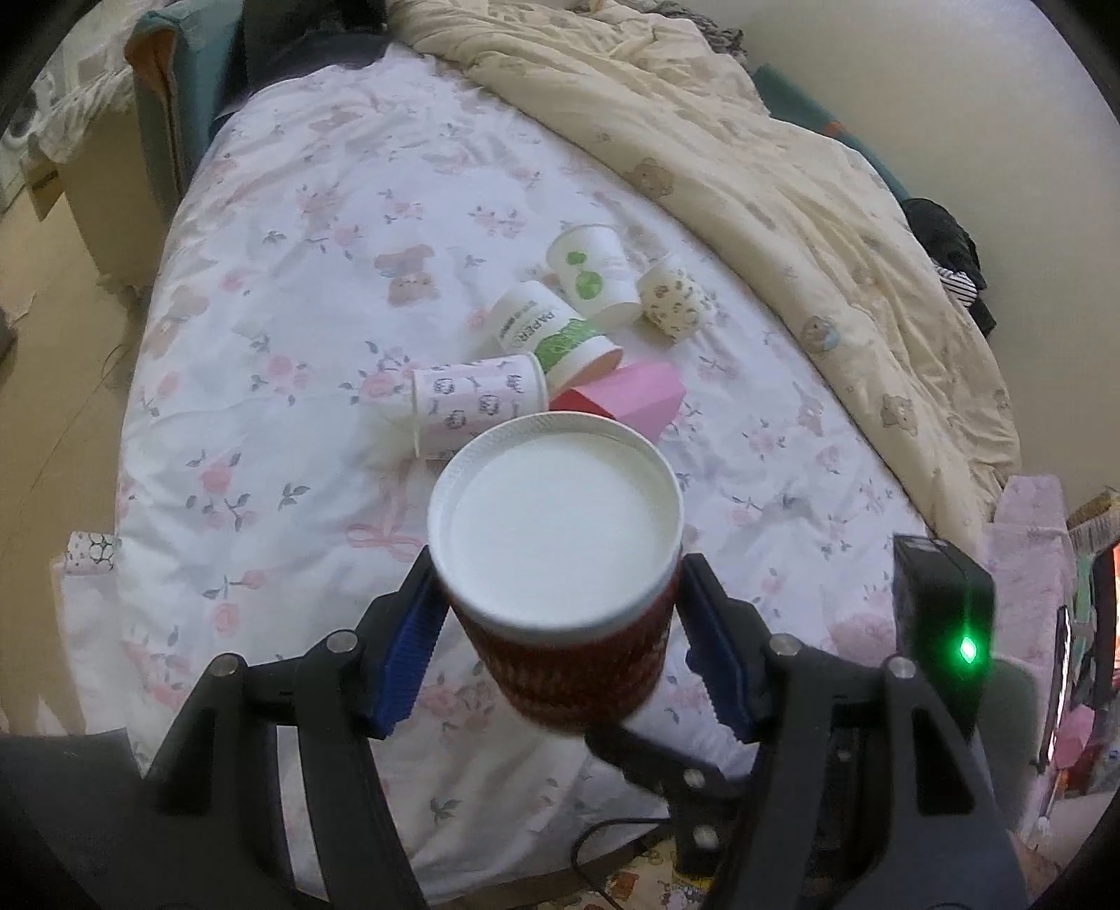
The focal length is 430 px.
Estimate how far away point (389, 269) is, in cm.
30.9
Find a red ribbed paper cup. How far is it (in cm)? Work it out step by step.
Location: (558, 519)
Edge pixels: (432, 559), (676, 580)
Apparent span = sqrt((676 - 432)**2 + (580 - 559)**2) = 245 px
Real span ~ 5.2 cm
Distance = focal length * real span / apparent span = 430 * 5.2 / 245 = 9.1 cm
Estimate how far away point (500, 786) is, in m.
0.19
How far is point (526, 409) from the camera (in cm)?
23.6
